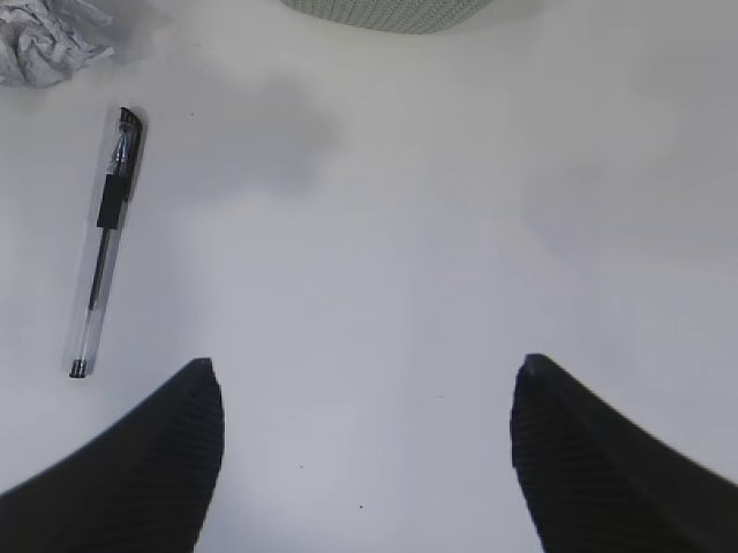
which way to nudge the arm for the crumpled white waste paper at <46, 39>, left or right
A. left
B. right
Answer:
A. left
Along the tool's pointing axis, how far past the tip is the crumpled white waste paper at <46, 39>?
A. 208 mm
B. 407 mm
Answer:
A. 208 mm
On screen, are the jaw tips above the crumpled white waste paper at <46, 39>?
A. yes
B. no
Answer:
B. no
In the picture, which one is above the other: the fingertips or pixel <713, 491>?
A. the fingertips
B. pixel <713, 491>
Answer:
A. the fingertips
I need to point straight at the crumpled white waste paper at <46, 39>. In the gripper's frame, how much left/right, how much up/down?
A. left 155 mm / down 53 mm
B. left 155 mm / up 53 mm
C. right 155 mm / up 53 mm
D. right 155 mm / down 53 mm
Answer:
B. left 155 mm / up 53 mm
